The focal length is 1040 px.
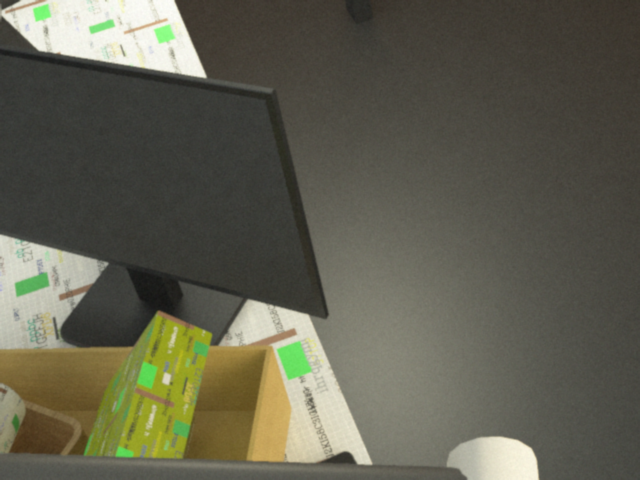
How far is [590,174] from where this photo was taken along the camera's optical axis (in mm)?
2364

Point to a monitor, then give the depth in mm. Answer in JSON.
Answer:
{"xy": [153, 192], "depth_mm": 1177}

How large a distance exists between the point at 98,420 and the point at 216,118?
344 mm

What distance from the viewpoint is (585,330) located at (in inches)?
81.15

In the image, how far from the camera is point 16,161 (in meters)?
1.256

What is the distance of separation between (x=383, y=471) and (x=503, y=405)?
4.344ft

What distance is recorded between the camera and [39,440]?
124.3 cm

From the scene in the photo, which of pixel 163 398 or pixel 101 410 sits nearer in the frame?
pixel 163 398

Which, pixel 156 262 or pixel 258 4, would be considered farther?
pixel 258 4

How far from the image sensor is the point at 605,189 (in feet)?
7.623

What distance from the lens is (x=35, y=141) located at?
47.55 inches

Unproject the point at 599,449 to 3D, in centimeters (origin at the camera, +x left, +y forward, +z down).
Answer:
(-50.1, 187.2, 37.5)

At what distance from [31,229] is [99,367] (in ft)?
0.819

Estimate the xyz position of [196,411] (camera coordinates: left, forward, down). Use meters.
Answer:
(0.148, 1.253, 0.206)

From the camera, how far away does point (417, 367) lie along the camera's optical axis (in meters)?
2.064

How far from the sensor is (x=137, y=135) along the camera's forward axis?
1114mm

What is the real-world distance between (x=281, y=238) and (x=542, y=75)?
5.493 ft
